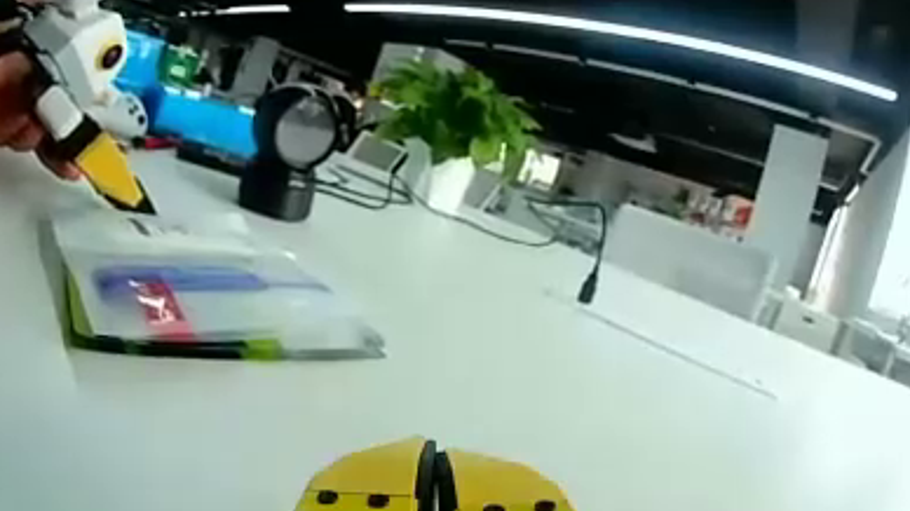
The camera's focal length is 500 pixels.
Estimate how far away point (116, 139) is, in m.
0.518
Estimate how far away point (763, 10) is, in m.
2.941
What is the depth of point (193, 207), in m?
0.399
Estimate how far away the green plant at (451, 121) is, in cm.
104.6
